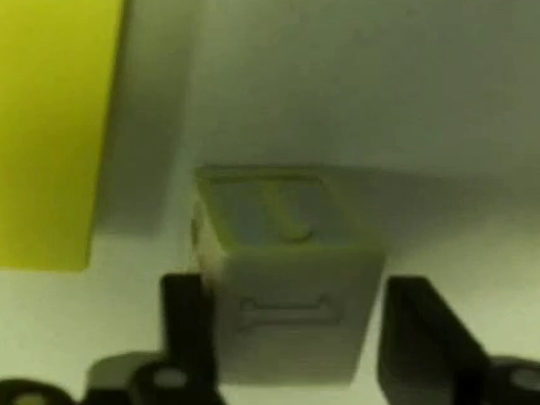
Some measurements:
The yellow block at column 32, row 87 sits 0.149 m from the camera.
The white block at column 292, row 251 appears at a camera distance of 0.157 m.
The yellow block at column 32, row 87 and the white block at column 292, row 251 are 0.050 m apart.
